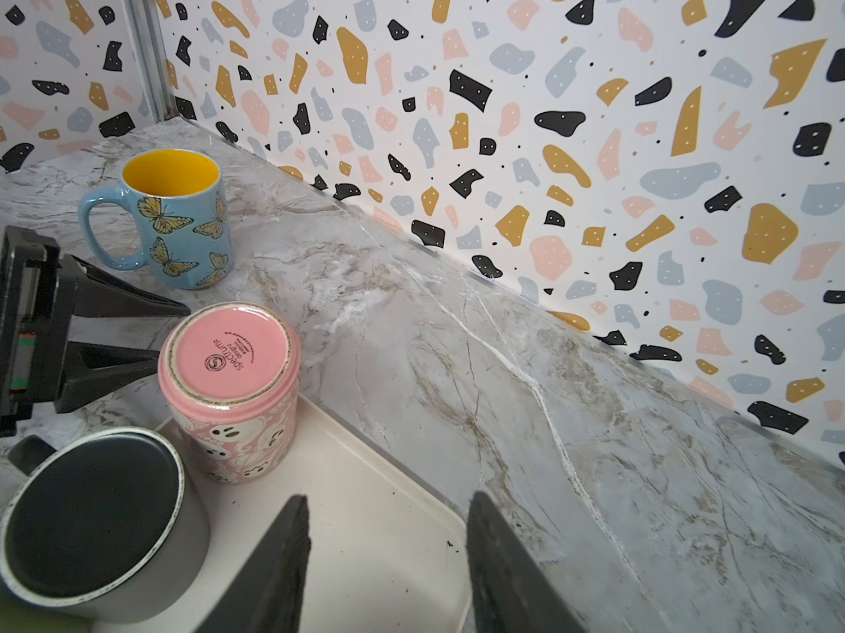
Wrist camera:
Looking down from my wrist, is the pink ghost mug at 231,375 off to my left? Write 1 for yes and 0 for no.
1

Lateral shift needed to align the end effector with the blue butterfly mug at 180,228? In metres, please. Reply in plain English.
The lateral offset of the blue butterfly mug at 180,228 from the gripper fingertips is 0.194 m left.

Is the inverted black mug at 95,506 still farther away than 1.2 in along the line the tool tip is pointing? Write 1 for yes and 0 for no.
1

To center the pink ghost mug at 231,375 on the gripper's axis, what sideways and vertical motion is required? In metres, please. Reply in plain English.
In gripper coordinates, pointing the fingers straight at the pink ghost mug at 231,375 calls for a shift of 0.096 m left and 0.054 m down.

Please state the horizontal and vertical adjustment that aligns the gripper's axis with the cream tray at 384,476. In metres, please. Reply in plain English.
To line the gripper up with the cream tray at 384,476 in its own frame, it should move 0.001 m left and 0.183 m down.

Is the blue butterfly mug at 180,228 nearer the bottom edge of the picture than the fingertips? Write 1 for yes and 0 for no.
0.

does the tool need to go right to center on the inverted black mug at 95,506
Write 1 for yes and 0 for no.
0

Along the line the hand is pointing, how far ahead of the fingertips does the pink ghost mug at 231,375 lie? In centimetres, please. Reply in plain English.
The pink ghost mug at 231,375 lies ahead of the gripper tips, along the gripper axis, by 12.6 cm.

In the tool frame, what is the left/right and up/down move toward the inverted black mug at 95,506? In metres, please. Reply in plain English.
To line the gripper up with the inverted black mug at 95,506 in its own frame, it should move 0.152 m left and 0.089 m down.

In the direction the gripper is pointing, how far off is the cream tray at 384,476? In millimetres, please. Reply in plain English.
In the pointing direction, the distance still to close between the jaws and the cream tray at 384,476 is 161 mm.

